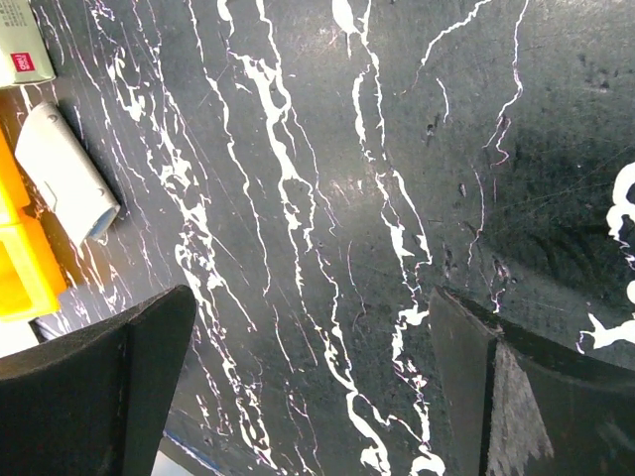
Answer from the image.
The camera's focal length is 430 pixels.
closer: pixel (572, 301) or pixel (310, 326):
pixel (572, 301)
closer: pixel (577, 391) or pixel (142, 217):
pixel (577, 391)
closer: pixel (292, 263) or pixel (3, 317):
pixel (292, 263)
